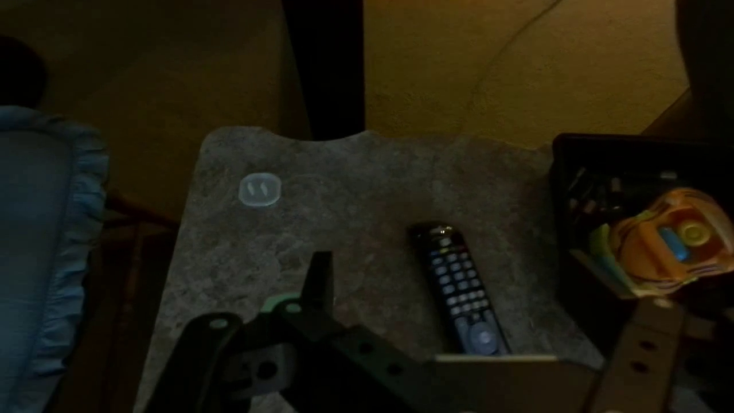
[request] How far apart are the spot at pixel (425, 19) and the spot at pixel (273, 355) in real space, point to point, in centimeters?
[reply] 132 cm
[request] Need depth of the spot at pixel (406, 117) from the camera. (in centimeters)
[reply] 117 cm
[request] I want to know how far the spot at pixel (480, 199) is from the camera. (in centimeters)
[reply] 40 cm
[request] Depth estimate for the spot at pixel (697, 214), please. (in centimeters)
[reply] 32 cm
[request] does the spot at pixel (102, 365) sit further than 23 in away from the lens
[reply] yes
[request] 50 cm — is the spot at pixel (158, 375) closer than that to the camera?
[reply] yes
